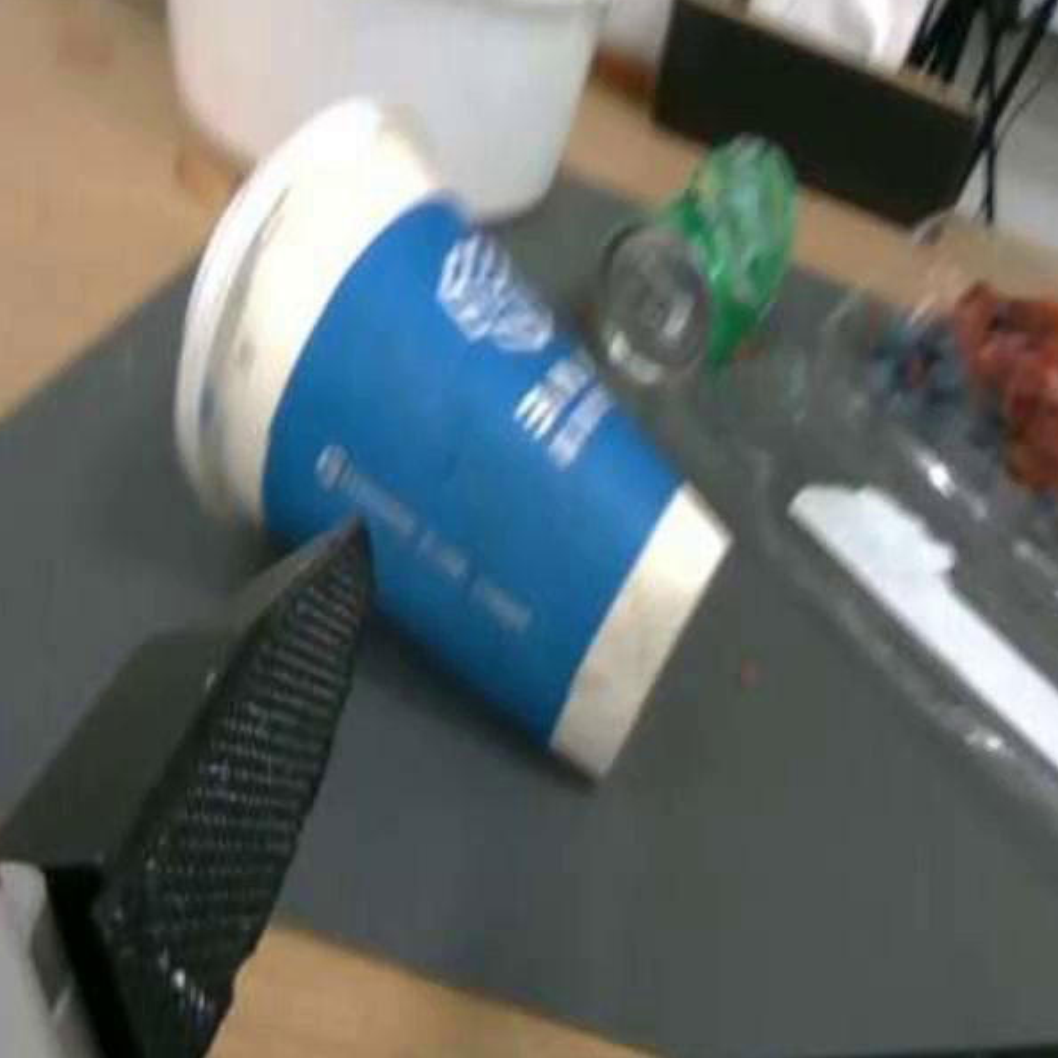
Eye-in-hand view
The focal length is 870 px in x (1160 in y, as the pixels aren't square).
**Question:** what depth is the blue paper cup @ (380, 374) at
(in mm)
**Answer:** roughly 188 mm

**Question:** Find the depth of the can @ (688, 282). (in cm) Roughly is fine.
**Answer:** roughly 34 cm

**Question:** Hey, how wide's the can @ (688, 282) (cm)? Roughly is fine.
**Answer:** roughly 6 cm

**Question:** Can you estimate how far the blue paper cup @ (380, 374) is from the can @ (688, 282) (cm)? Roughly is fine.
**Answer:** roughly 17 cm

